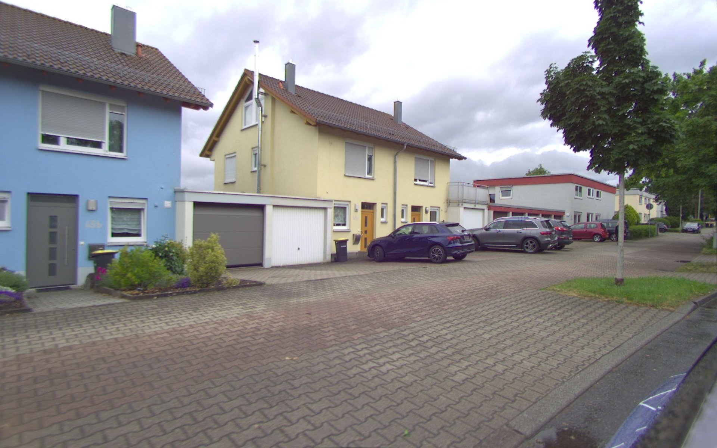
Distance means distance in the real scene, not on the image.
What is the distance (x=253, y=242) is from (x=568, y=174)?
33.0m

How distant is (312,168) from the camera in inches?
626

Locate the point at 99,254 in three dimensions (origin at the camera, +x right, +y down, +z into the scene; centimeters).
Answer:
(-610, 81, 890)

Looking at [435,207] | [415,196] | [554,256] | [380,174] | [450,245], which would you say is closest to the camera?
[450,245]

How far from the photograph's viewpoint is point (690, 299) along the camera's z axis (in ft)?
21.5

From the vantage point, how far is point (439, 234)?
1276 centimetres

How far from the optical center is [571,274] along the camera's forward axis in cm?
996

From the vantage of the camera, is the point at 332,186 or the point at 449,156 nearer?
the point at 332,186

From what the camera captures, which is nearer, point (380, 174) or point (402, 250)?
point (402, 250)

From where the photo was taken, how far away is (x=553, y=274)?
9.82 meters

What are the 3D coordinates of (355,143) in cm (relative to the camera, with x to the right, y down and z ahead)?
(8, -341, 1713)

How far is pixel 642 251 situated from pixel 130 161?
75.8 ft

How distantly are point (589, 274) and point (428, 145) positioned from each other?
1125cm

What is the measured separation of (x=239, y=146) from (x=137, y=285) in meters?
15.1

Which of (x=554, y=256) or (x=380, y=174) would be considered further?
(x=380, y=174)

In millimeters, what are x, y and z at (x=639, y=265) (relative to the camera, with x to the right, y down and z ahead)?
(10095, 1553, 13073)

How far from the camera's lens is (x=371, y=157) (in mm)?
18044

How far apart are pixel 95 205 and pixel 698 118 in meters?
19.0

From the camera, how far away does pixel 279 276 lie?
8.86 m

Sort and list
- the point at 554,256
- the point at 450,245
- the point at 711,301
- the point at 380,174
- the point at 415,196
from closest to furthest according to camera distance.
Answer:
1. the point at 711,301
2. the point at 450,245
3. the point at 554,256
4. the point at 380,174
5. the point at 415,196

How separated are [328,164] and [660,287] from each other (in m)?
11.8

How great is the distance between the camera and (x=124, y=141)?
10830mm

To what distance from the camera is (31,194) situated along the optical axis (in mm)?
9599
